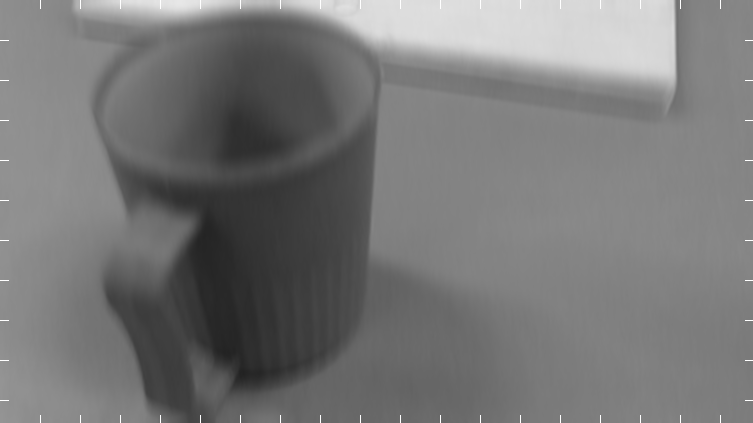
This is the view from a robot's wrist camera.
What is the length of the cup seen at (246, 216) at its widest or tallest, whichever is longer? About 12.0 cm
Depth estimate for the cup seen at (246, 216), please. About 17.9 cm
